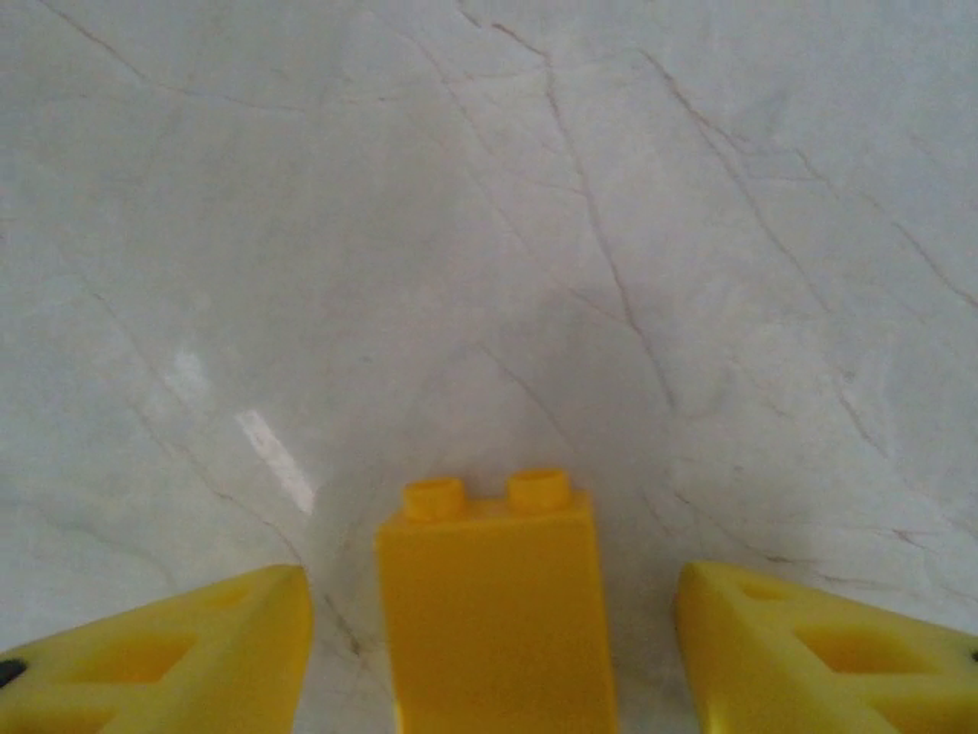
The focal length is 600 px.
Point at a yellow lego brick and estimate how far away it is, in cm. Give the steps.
Location: (491, 581)
Edge pixels: (386, 620), (601, 597)
Size in the image = √((601 − 386)² + (620 − 597)²) = 216 px
True size ≈ 2.9 cm
Distance = focal length × true size ÷ size in the image = 600 × 2.9 ÷ 216 = 8.1 cm
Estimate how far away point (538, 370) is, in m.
0.097
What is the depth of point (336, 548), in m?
0.103
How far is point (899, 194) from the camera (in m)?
0.088
